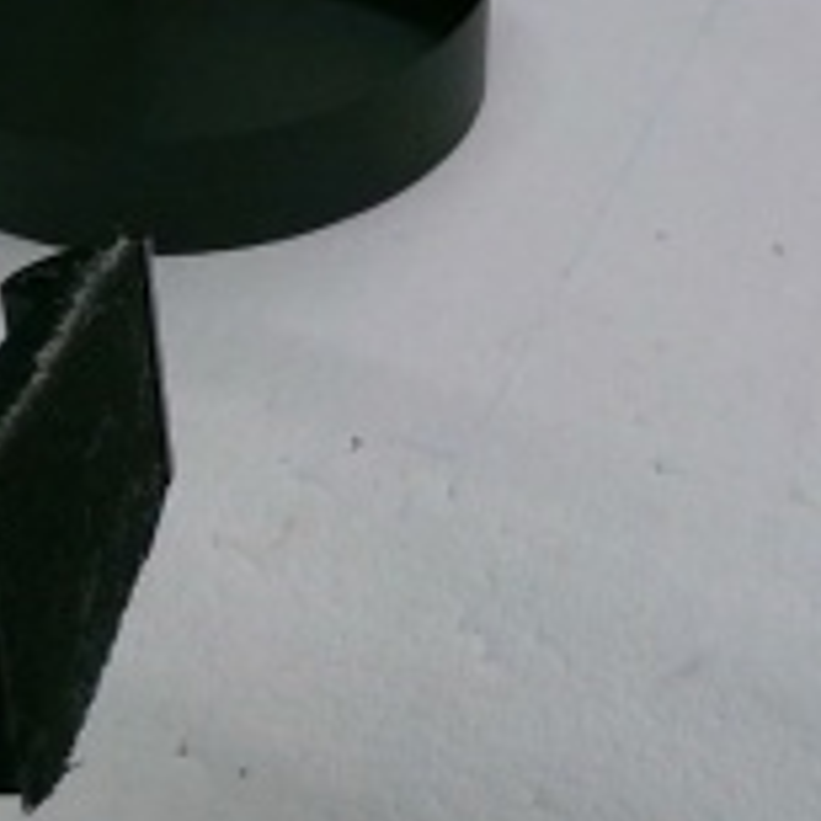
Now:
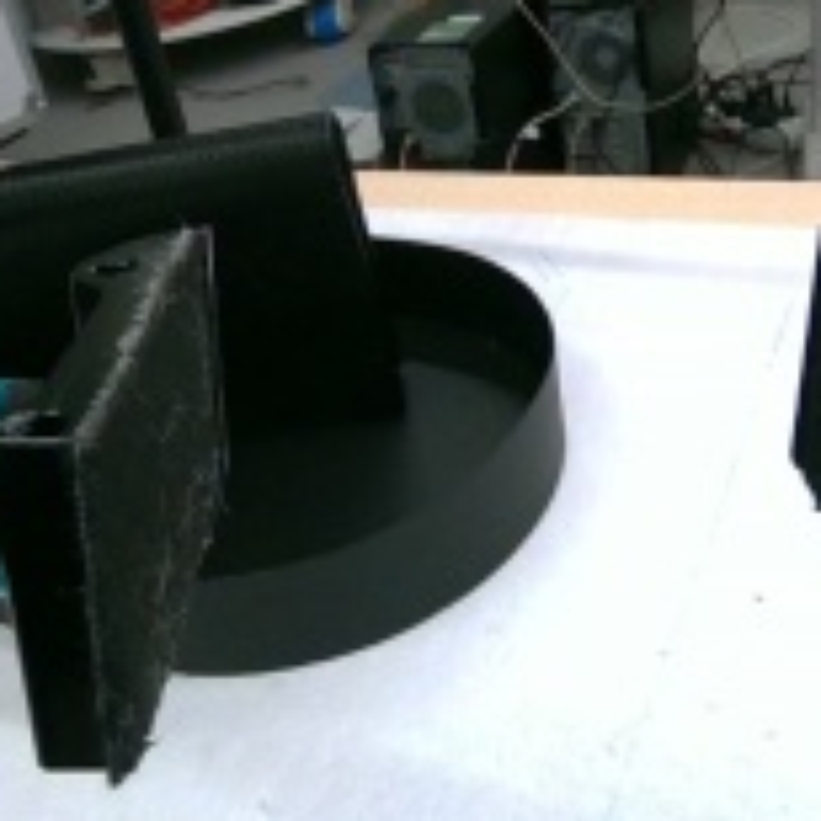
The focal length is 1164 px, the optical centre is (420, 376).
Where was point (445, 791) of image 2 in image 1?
[339, 369]
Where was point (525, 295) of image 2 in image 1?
out of view
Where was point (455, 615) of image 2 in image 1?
[362, 225]
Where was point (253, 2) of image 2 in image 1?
out of view
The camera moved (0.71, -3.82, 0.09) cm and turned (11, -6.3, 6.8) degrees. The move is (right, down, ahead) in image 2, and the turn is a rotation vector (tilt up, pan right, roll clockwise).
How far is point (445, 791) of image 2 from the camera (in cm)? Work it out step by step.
In image 1: (339, 369)
Lens distortion: small
With the camera's turn undone = (339, 369) rotated by (-11, 6.3, -6.8) degrees = (480, 597)
Disparity in y = 597 − 791 = -194 px
Pixels from centre = 597 − 376 = 221 px
Depth = (focal length × move down − pixels from centre × move ahead) ÷ disparity = (1164 × (-3.82) − 221 × 0.09) ÷ (-194) = (-4446.48 − 19.89) ÷ (-194) = -4466.37 ÷ (-194) = 23.0 cm
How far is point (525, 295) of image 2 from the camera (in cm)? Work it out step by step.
In image 1: out of view, so can't triangulate
Estimated depth ≈ 32.3 cm
